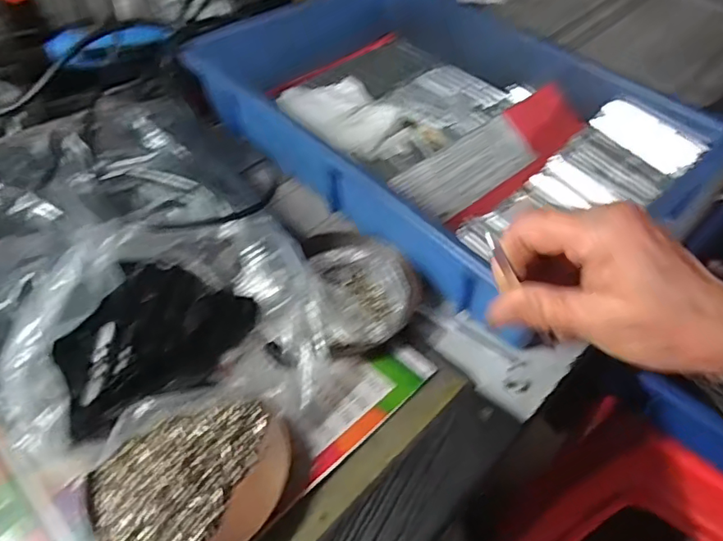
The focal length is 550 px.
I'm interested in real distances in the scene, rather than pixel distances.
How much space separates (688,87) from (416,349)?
0.531m

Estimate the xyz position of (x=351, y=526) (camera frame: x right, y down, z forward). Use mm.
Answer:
(-5, 148, 311)

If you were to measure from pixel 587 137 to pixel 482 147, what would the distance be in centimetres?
9.6

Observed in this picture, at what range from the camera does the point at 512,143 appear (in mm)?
519

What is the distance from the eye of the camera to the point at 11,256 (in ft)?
1.237

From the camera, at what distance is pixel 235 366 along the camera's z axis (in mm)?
392

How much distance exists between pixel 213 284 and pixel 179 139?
137 millimetres

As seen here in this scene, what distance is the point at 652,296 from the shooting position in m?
0.231

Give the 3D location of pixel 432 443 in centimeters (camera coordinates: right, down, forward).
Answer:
(4.5, 11.1, 34.4)

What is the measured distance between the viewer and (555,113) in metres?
0.565

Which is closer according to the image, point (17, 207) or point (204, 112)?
point (17, 207)

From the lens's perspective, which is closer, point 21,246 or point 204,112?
point 21,246

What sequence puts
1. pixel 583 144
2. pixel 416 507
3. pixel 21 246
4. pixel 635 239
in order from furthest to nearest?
pixel 583 144
pixel 21 246
pixel 416 507
pixel 635 239

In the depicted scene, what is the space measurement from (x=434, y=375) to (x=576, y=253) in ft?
0.561

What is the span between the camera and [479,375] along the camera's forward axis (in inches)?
15.39

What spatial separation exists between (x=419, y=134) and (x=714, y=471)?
419 millimetres

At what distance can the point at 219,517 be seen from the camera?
1.036ft

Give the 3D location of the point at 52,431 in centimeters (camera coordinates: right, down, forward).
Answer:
(-16.8, 8.8, 30.4)

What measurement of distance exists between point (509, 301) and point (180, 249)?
9.76 inches

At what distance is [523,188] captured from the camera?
1.583 feet

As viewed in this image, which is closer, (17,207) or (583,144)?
(17,207)

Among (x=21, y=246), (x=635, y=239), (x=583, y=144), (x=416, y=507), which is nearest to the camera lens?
(x=635, y=239)

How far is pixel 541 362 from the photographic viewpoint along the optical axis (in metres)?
0.390
